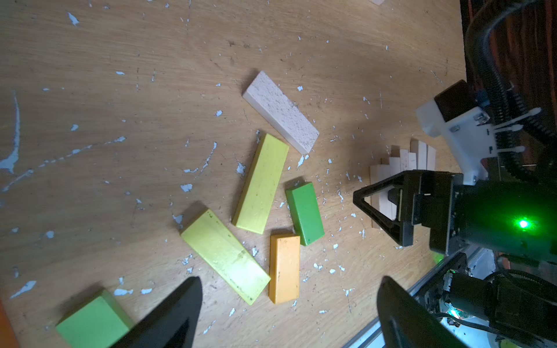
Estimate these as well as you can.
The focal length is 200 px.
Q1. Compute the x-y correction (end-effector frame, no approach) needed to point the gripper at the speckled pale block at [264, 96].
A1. left: 0.8 inches, up: 2.6 inches

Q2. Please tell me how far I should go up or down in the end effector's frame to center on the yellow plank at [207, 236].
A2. down: 1.1 inches

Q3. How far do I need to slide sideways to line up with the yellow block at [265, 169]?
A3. left: 0.7 inches

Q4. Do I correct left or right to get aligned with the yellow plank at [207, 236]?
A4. left

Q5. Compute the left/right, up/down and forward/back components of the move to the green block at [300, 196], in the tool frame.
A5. right: 0.7 inches, down: 1.0 inches, forward: 4.6 inches

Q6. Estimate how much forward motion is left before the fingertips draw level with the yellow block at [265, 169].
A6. 4.4 inches

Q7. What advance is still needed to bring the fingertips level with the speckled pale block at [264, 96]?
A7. 5.7 inches

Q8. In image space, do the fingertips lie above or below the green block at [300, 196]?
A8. below

